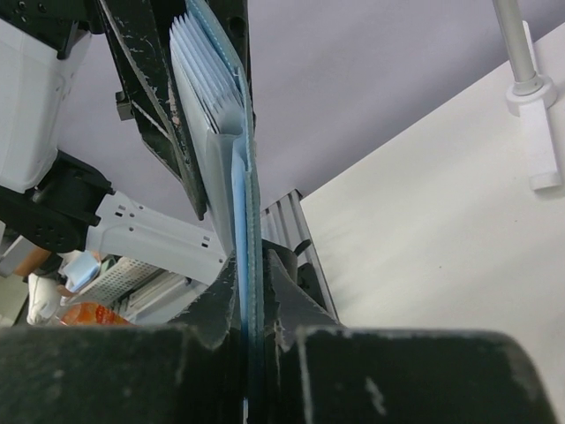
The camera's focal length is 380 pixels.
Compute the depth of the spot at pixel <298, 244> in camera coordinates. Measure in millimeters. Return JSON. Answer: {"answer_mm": 687}
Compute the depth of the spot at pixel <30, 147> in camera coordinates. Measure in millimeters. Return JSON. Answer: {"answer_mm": 332}
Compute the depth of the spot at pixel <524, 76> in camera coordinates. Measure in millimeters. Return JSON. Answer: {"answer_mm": 543}
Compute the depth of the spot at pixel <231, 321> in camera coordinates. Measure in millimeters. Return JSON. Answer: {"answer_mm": 79}
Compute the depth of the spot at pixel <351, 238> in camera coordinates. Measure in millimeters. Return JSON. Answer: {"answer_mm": 621}
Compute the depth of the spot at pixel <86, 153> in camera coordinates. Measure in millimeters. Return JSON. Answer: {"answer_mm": 685}
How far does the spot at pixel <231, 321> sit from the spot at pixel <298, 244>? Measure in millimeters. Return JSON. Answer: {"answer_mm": 611}
